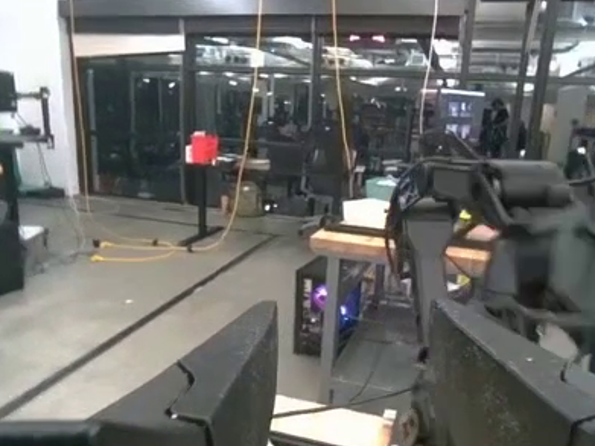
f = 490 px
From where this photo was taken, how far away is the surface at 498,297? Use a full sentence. The scene depth at the surface at 498,297 is 0.41 m.
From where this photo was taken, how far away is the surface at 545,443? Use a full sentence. The scene depth at the surface at 545,443 is 0.06 m.
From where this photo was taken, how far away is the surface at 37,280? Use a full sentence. The scene depth at the surface at 37,280 is 3.58 m.
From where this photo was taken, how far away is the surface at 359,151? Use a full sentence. The scene depth at the surface at 359,151 is 4.70 m.
